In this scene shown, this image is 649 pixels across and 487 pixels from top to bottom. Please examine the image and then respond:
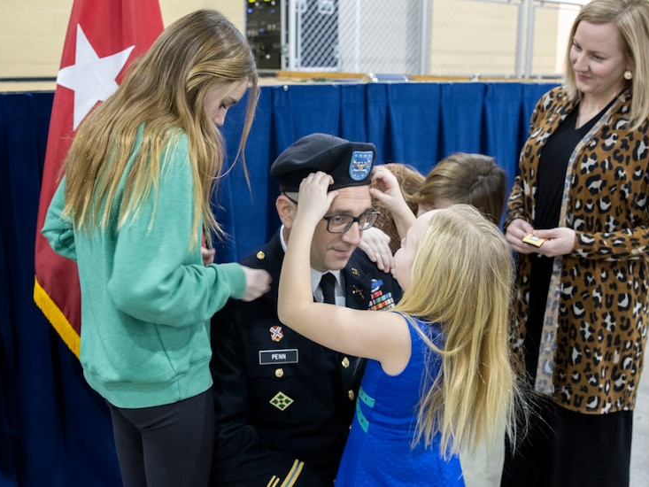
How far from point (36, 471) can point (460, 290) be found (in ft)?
6.20

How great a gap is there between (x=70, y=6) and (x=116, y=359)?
3.40 meters

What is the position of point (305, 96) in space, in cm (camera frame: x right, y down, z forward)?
(-8, -59, 275)

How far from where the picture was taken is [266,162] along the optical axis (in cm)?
273

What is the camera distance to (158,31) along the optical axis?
2.20 m

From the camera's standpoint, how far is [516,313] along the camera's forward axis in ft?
7.39

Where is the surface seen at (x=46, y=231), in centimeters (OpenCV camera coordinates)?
(-72, -3, 178)

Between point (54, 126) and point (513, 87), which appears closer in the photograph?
point (54, 126)

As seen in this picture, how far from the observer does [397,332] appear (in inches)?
56.1

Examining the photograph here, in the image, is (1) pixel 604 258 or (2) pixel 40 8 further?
(2) pixel 40 8

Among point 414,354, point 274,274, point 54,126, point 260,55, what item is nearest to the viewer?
point 414,354

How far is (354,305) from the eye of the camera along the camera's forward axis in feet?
5.90

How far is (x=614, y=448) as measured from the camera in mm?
2160

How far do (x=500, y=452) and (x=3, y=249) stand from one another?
2280 millimetres

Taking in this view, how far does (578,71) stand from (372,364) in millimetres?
1140

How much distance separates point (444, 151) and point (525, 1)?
2.33m

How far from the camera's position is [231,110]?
8.51ft

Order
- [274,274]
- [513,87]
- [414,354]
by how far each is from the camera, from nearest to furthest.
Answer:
[414,354] < [274,274] < [513,87]

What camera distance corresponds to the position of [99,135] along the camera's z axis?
57.9 inches

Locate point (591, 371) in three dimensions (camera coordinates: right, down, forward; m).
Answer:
(0.83, 0.40, 2.09)

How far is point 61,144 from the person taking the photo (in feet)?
6.90

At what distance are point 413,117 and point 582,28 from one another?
1.28m

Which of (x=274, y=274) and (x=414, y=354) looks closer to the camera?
(x=414, y=354)
